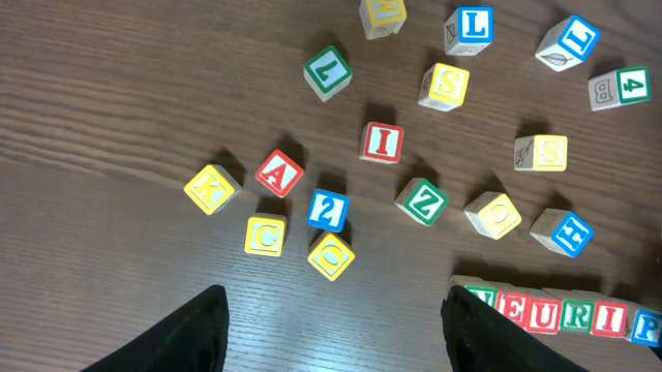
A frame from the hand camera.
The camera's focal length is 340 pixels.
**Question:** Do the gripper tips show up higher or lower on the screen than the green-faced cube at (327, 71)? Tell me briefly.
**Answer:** The gripper tips are lower in the image.

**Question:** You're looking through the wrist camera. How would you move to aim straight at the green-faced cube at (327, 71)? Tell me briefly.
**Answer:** That's 0.5cm left and 3.6cm up.

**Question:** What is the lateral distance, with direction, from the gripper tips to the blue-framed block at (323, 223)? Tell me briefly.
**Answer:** Roughly 0.8cm left.

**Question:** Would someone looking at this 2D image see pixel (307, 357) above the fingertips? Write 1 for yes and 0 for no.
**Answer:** 0.

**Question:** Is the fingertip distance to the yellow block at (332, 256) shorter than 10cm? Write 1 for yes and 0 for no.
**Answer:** 0

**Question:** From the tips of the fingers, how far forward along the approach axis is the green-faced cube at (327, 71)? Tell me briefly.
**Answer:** Roughly 21.5cm ahead of the tips.

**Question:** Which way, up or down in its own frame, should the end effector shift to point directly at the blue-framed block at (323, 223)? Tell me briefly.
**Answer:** Move down.

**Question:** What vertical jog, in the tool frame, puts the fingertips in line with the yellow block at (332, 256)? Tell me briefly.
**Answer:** You'd move 10.2cm down.

